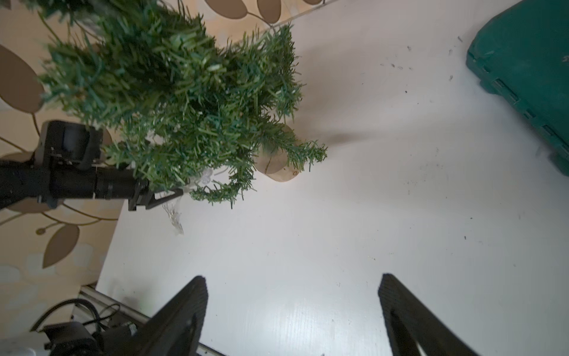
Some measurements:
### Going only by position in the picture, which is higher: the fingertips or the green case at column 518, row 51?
the green case at column 518, row 51

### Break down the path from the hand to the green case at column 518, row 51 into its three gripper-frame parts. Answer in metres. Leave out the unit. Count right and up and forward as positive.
0.266, 0.105, 0.207

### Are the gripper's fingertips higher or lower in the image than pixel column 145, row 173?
lower

